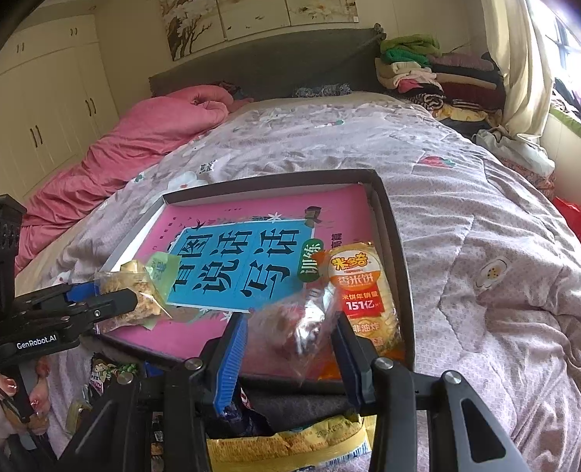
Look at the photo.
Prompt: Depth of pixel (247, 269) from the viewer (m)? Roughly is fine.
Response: 0.21 m

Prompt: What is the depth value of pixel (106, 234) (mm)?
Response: 285 mm

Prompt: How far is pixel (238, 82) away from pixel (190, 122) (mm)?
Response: 1337 mm

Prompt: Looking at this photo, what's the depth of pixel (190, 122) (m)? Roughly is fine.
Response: 0.75 m

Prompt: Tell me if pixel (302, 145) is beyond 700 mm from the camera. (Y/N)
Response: N

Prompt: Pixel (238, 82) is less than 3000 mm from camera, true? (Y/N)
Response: Y

